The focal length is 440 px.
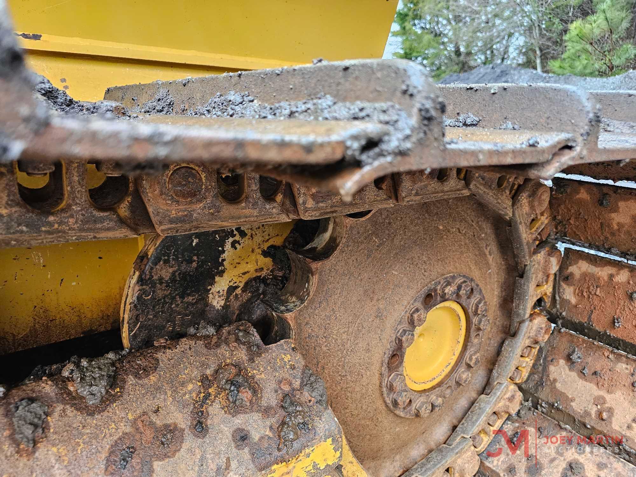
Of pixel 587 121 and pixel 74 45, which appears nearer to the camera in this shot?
pixel 587 121

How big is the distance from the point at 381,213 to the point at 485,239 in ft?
1.91

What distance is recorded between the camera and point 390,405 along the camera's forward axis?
1.48 m

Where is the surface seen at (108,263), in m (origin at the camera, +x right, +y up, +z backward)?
(-0.61, -0.07, -1.27)

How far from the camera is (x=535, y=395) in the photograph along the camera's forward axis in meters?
2.08

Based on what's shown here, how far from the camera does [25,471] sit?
2.59 ft

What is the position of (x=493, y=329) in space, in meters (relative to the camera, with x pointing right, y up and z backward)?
(0.75, -0.39, -1.89)

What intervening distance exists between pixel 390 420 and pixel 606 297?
42.4 inches

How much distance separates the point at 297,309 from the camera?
4.05ft

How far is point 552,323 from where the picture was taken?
2061 mm

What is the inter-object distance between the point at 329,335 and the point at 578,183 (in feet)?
4.03

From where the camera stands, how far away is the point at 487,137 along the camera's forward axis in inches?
31.0

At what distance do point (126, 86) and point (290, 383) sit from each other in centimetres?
93

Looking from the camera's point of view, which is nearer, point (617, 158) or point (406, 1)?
point (617, 158)

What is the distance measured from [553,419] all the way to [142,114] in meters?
2.13

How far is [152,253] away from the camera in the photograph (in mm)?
1097

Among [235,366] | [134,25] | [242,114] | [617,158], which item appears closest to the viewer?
[242,114]

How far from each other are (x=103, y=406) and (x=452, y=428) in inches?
57.2

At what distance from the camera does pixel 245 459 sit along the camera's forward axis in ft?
3.29

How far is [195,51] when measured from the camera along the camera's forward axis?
1.46m

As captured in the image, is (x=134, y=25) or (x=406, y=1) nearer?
(x=134, y=25)

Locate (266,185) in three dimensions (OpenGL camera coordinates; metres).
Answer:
(-0.12, 0.12, -1.00)

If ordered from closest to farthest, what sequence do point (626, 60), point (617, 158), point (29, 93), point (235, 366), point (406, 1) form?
point (29, 93), point (617, 158), point (235, 366), point (626, 60), point (406, 1)
